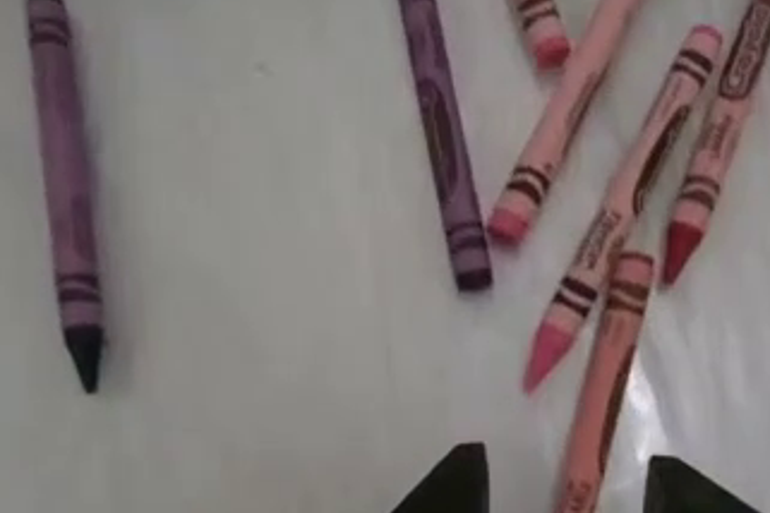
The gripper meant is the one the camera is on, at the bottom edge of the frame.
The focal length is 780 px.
the pink-red crayon at (591, 442) along-axis offset from the jaw tips (millimetres): 48
side shift to align with the pink-red crayon at (591, 442) (millimetres; use signs: + is right): +9
